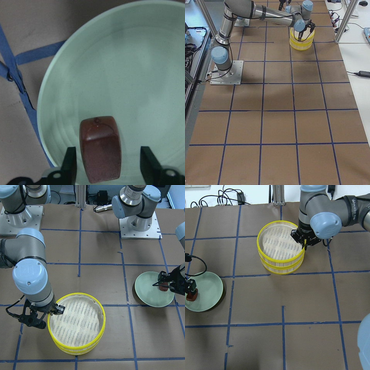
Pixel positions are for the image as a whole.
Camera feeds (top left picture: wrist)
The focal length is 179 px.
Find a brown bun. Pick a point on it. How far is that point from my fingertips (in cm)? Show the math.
Where the fingertips would meet: at (107, 157), depth: about 16.0 cm
Brown bun: at (99, 148), depth: about 14.9 cm
Ahead = object depth - fingertip depth = 14.9 - 16.0 = -1.1 cm
Right of the fingertips: about -0.7 cm
Down from the fingertips: about -1.2 cm
Total distance = sqrt(ahead^2 + right^2 + down^2) = sqrt((-1.1)^2 + (-0.7)^2 + (-1.2)^2) = 1.8 cm
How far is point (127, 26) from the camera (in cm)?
15.1
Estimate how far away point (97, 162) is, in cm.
15.3
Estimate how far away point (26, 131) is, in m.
0.185
